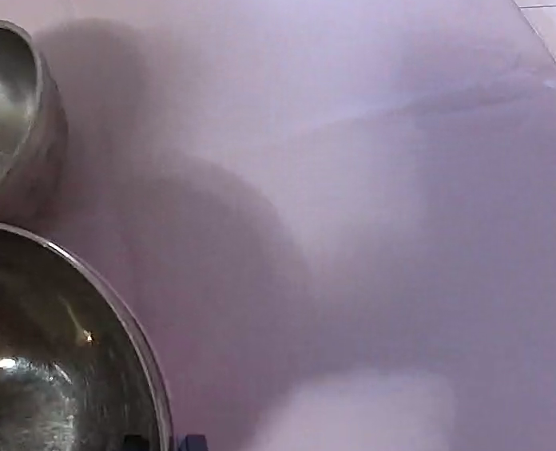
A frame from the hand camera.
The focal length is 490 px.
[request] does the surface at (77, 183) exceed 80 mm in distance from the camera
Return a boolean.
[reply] true
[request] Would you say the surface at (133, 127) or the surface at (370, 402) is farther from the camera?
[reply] surface at (133, 127)
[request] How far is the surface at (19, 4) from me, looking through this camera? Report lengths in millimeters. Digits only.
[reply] 252
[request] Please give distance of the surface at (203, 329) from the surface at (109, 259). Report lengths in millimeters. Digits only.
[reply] 49
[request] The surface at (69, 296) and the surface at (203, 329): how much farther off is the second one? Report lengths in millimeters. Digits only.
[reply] 57
